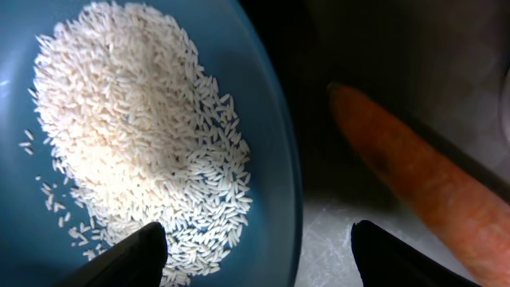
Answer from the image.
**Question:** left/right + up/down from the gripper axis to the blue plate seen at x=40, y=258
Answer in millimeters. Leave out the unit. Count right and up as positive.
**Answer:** [-131, -58]

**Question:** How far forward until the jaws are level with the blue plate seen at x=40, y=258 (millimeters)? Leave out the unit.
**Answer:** 38

